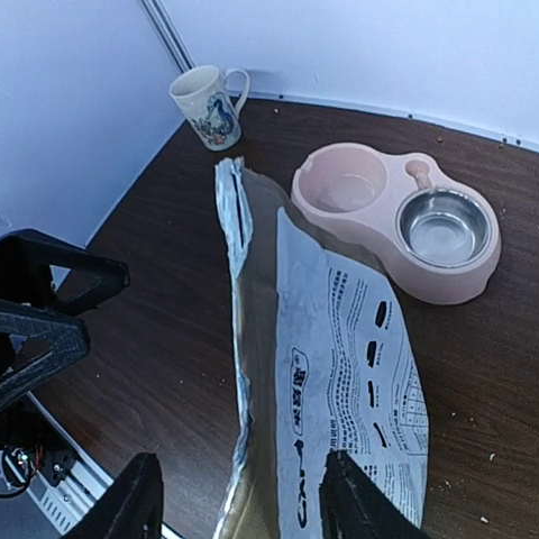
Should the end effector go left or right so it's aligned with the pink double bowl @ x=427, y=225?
right
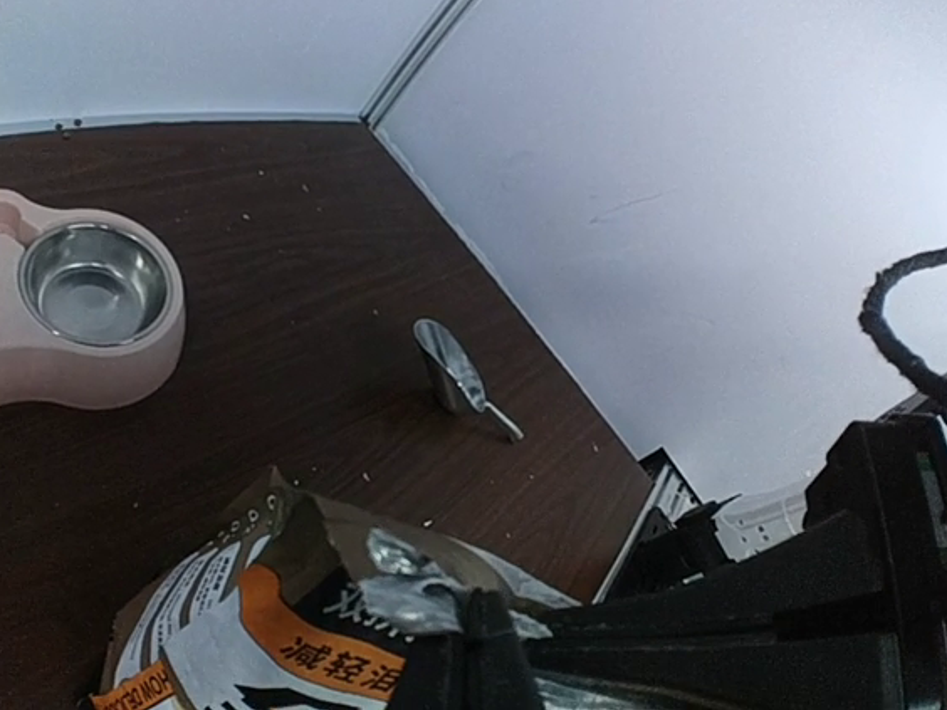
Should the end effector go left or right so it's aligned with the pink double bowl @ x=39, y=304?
left
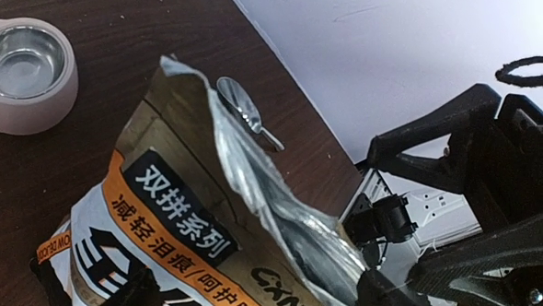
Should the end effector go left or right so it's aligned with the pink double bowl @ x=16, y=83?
left
